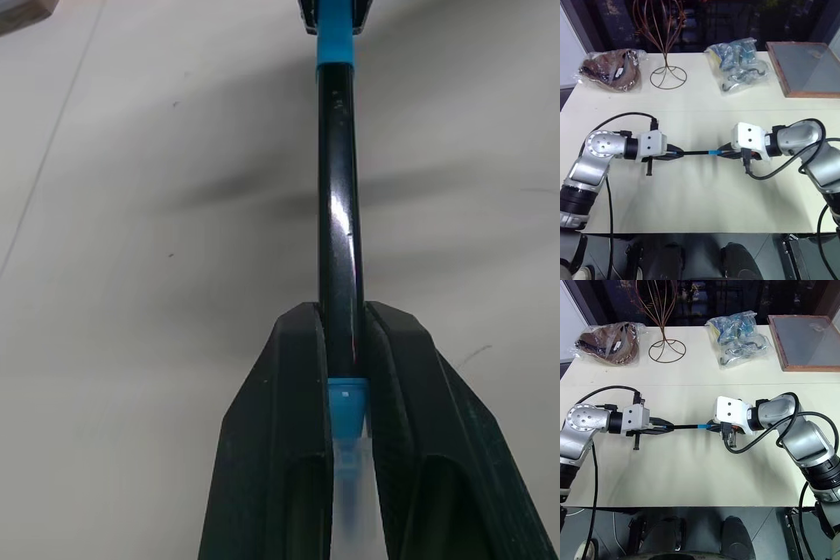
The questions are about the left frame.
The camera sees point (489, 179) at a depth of 17.2cm.
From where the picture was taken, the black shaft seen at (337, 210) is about 10.2cm away.
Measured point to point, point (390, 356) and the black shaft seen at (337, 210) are 4.0cm apart.
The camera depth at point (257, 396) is 7.1cm.
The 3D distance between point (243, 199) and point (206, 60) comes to 12.6cm.
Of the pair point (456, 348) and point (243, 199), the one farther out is point (243, 199).
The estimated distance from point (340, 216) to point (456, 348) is 7.3cm.
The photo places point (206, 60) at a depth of 28.9cm.
